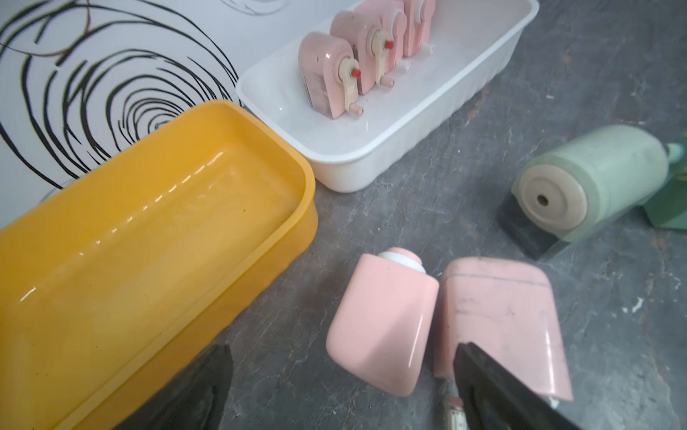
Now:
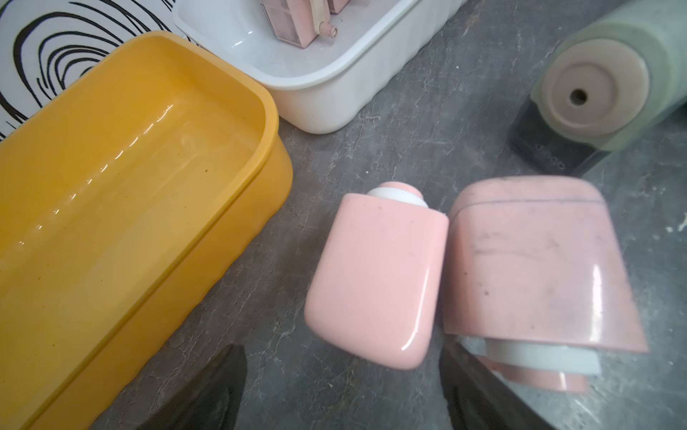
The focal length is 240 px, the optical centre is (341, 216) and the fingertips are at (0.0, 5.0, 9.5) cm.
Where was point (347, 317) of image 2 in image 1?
[359, 350]
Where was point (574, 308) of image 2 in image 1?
[521, 361]
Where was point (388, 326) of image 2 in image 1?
[389, 360]
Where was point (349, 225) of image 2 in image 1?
[364, 279]
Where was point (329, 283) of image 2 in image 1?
[345, 324]
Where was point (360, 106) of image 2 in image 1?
[377, 175]
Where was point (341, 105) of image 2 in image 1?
[363, 175]
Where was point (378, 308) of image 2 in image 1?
[382, 346]
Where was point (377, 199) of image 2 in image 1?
[387, 261]
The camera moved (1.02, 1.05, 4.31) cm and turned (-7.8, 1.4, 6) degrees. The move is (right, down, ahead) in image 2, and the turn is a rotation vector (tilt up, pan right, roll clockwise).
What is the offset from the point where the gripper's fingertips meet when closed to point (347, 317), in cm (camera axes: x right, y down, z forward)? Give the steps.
Match in image 1: (359, 350)
Lens distortion: small, but non-square pixels can throw off triangulation
Estimated depth ≈ 9.8 cm
Right of the camera ≈ 0.3 cm
Down from the camera ≈ 3.8 cm
Offset = (right, down, depth) - fingertips = (0.3, 3.8, 9.8) - (0.0, 5.0, 9.5) = (0.3, -1.2, 0.3) cm
Would closing now pinch that exact spot? maybe
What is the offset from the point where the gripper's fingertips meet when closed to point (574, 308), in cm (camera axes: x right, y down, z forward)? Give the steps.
Match in image 1: (521, 361)
Lens distortion: small
With the camera's turn undone = (521, 361) rotated by (7.8, -1.4, -6) degrees = (513, 300)
Shift in x = 513 - 574 = -61 px
Pixels from centre = 513 - 341 = 172 px
Depth = (focal length * move right - pixels from centre * move ahead) / shift = (240 * 1.02 - 172 * 4.31) / (-61) = (244.8 - 741.32) / (-61) = -496.52 / (-61) = 8.1 cm
Right of the camera ≈ 7.9 cm
Down from the camera ≈ 2.9 cm
Offset = (right, down, depth) - fingertips = (7.9, 2.9, 8.1) - (0.0, 5.0, 9.5) = (7.9, -2.1, -1.4) cm
Would closing now pinch that exact spot? no
